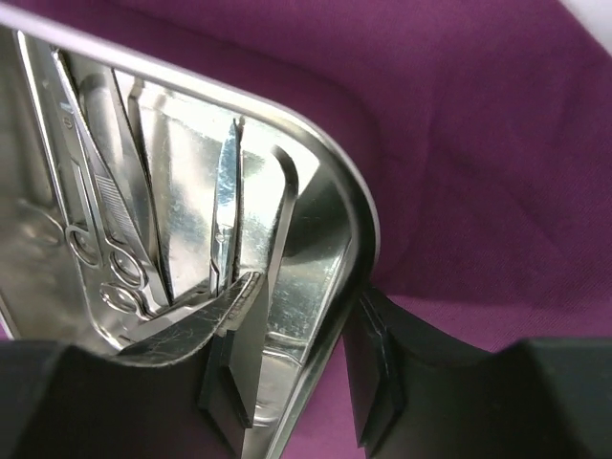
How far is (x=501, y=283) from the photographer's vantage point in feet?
0.41

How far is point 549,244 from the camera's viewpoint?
0.11m

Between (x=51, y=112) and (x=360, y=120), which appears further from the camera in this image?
(x=51, y=112)

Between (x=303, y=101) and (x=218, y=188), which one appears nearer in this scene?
(x=303, y=101)

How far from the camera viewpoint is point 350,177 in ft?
0.30

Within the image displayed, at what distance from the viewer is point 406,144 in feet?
0.36

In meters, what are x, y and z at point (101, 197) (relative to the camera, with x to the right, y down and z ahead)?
(-0.089, -0.014, 0.164)

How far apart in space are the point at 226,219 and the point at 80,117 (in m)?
0.07

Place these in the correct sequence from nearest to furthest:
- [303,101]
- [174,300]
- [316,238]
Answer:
1. [303,101]
2. [316,238]
3. [174,300]

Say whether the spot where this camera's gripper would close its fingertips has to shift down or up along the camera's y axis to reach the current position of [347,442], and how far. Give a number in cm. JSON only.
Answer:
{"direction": "down", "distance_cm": 10.6}

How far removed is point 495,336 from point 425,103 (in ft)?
0.29

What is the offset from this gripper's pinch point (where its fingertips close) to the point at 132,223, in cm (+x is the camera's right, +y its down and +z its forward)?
(-7.3, -2.1, 1.7)

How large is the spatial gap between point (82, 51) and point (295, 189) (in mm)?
69

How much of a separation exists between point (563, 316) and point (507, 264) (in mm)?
27

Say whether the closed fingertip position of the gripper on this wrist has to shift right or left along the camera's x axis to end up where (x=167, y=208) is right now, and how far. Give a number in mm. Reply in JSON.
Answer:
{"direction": "left", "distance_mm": 53}

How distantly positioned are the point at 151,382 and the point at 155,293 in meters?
0.16

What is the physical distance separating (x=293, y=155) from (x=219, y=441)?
8.0 centimetres

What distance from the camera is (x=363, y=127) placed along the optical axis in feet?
0.35

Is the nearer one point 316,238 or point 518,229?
point 518,229

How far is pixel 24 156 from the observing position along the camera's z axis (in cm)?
16.3

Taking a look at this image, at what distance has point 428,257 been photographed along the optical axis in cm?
12.8

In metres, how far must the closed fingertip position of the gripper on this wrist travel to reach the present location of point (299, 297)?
0.01

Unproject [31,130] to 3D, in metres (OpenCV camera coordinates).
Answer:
(-0.114, -0.041, 0.155)

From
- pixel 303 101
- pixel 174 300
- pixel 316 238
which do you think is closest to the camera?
pixel 303 101

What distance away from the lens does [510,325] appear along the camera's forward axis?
132mm

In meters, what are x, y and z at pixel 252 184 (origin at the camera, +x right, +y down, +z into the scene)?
(-0.018, -0.015, 0.130)

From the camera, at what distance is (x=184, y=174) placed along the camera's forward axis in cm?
14.0
